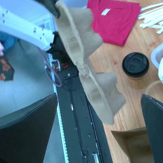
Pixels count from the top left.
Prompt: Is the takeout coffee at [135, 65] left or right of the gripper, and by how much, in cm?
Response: Right by 11.7 centimeters.

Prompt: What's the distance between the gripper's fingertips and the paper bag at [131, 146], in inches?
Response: Approx. 16.4 inches.

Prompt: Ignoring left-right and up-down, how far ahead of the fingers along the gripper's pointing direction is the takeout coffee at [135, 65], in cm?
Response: Approx. 25.8 centimeters.

